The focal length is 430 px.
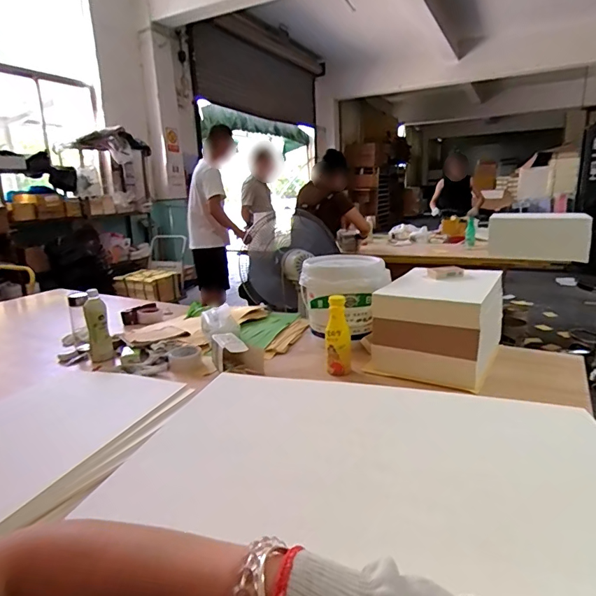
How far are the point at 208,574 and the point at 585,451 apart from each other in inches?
16.89

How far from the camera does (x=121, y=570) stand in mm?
251

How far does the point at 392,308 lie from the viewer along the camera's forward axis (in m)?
1.07

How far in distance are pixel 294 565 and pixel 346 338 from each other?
0.86m

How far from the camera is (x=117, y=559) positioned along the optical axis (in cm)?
25.4

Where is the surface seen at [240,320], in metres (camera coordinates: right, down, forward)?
(-0.198, 0.076, 1.476)

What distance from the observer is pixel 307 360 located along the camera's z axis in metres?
1.24

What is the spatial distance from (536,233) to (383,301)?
5.820 feet

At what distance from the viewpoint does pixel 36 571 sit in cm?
25.1

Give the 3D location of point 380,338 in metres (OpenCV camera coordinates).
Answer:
(0.216, 0.105, 1.118)

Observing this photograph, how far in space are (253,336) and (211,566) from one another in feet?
3.74

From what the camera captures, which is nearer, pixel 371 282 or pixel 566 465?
pixel 566 465

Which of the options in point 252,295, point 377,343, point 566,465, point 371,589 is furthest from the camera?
point 252,295

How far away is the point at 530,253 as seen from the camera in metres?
2.43

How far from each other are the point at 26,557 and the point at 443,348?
0.92 meters

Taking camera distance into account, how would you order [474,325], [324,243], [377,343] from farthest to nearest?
1. [324,243]
2. [377,343]
3. [474,325]

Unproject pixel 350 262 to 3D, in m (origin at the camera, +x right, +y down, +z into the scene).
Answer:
(0.156, -0.104, 1.267)

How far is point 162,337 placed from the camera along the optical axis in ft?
4.43

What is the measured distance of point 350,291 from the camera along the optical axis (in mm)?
1216

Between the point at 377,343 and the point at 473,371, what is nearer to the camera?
the point at 473,371

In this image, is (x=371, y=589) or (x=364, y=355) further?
(x=364, y=355)

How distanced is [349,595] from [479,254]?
2.62m

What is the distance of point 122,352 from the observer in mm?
1260
